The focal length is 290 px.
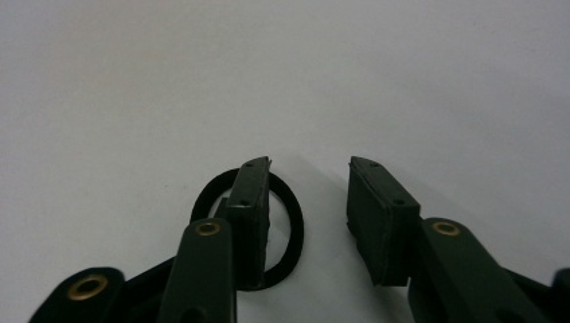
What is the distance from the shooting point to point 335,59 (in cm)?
15.0

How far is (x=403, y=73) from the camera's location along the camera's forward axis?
0.140 meters

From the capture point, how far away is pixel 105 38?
185 mm

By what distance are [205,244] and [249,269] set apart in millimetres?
16

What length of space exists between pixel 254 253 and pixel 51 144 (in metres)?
0.142

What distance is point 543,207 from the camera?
104 mm

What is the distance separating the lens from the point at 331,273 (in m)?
0.105

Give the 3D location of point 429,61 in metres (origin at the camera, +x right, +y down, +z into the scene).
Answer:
(0.070, -0.048, 0.141)

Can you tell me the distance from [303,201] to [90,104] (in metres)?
0.130

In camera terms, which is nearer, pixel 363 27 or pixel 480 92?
pixel 480 92

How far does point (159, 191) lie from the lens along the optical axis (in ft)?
0.425

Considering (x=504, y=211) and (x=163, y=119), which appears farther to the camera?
(x=163, y=119)

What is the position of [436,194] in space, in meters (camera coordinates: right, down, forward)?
(0.058, 0.013, 0.112)

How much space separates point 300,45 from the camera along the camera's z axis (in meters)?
0.158

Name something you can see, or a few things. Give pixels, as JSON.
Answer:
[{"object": "small black elastic ring", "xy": [293, 225]}]

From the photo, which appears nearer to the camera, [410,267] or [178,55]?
[410,267]

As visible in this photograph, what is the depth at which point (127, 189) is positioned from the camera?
0.132 metres
